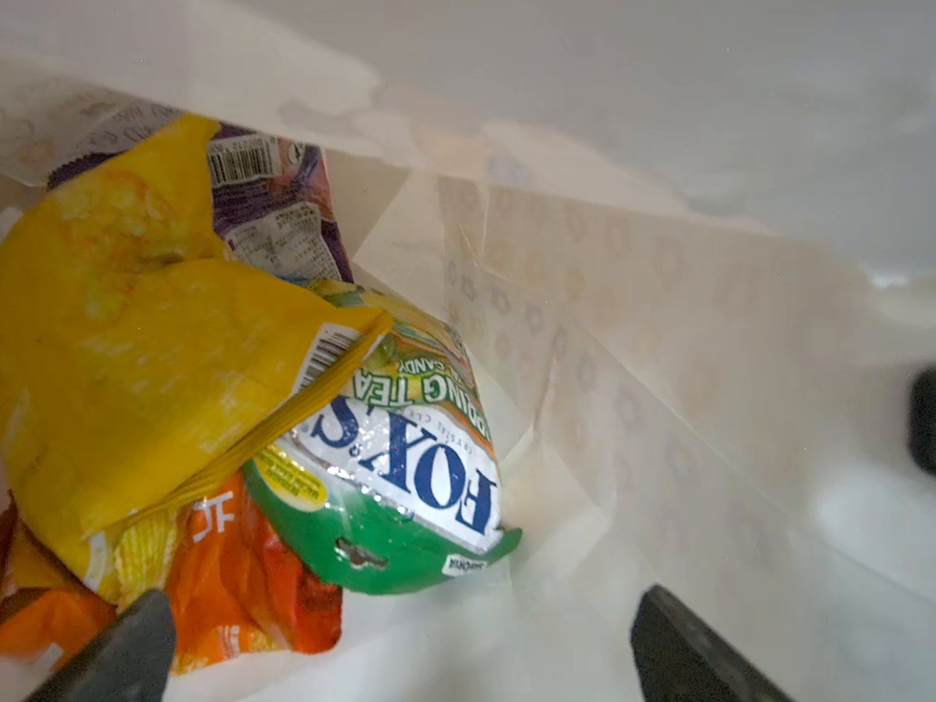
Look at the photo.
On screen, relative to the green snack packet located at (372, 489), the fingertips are lower.
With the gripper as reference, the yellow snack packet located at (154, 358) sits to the left.
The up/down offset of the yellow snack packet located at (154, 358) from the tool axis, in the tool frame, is 2.3 centimeters up.
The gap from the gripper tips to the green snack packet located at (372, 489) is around 5.7 centimeters.
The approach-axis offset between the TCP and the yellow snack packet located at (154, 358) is 5.3 centimeters.
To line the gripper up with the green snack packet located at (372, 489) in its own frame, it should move 0.9 centimeters left and 2.1 centimeters down.
